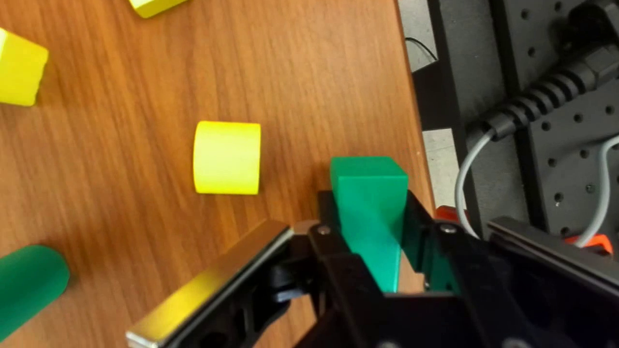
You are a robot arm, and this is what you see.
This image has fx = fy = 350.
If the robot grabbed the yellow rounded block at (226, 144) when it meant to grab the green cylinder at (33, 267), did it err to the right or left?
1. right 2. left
1
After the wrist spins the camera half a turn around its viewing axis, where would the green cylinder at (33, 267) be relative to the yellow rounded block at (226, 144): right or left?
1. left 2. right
2
